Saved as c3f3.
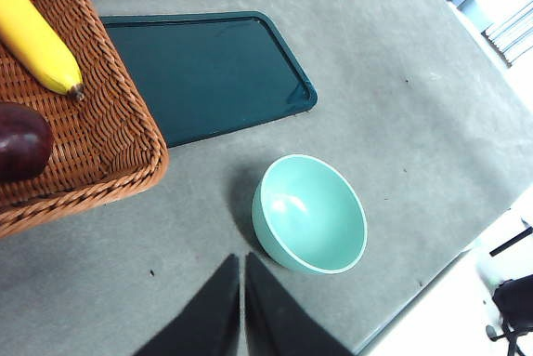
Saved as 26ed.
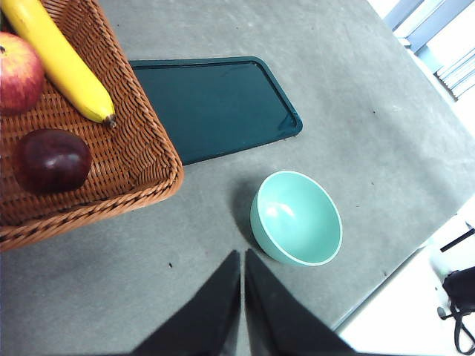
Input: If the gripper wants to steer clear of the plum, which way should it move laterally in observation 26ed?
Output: right
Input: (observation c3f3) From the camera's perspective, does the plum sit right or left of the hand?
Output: left
